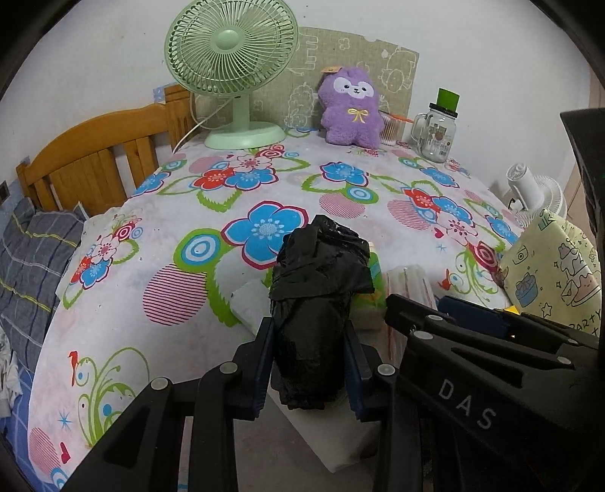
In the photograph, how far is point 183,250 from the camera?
0.196m

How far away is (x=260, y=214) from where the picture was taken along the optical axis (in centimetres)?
24.1

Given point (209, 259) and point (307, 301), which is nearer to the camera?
point (307, 301)

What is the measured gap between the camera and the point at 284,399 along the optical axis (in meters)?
0.101

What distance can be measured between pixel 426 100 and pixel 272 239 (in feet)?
2.047

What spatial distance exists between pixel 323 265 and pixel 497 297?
0.208m

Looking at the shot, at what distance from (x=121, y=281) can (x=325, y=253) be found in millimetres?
184

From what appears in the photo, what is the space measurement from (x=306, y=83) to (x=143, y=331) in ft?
1.957

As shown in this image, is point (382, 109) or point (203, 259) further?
point (382, 109)

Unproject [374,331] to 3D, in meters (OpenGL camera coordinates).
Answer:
(0.042, -0.040, -0.132)

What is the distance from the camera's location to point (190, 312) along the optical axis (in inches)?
6.07

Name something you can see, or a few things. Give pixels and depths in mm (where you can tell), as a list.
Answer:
- white box [333,434]: 96 mm
- wooden headboard [95,158]

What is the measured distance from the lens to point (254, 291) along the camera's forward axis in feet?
0.490

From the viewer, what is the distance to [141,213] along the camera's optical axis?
0.234 meters

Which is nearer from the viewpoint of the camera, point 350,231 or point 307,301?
point 307,301

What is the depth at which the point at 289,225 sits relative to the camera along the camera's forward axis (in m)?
0.231

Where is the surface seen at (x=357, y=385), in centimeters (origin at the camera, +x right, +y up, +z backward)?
(1.9, -4.3, -7.3)

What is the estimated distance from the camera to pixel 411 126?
51.2 centimetres
